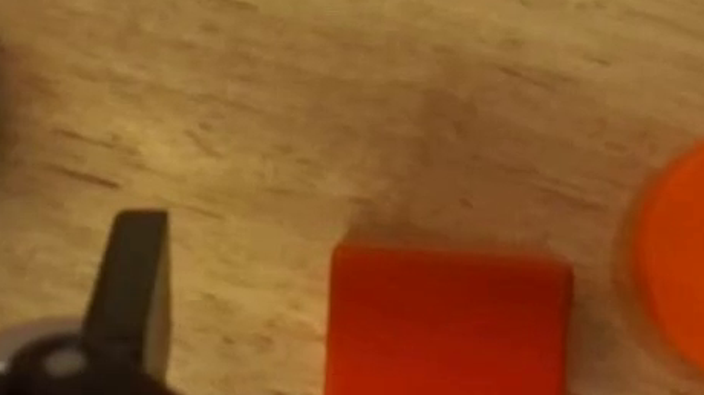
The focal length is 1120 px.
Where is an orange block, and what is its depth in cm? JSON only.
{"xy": [446, 317], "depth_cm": 15.1}
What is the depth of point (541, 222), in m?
0.178
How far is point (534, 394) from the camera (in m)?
0.149
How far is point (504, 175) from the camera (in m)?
0.179
